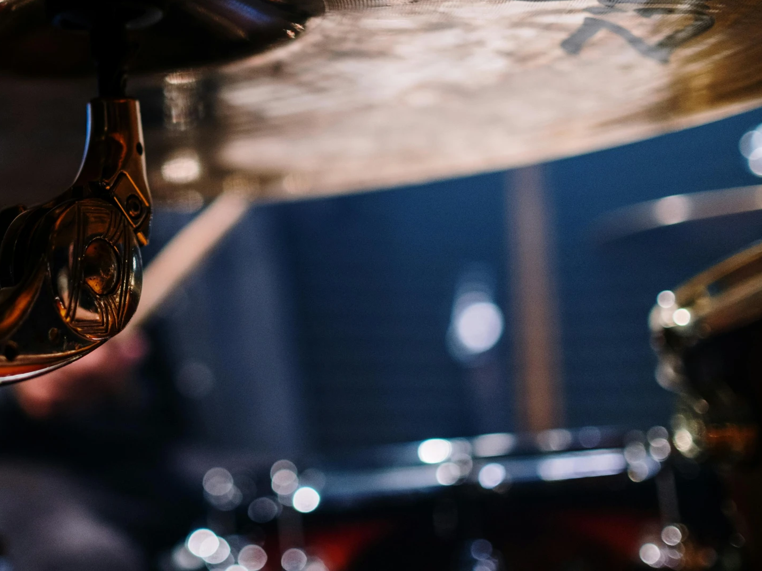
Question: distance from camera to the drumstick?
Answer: 5.7 ft

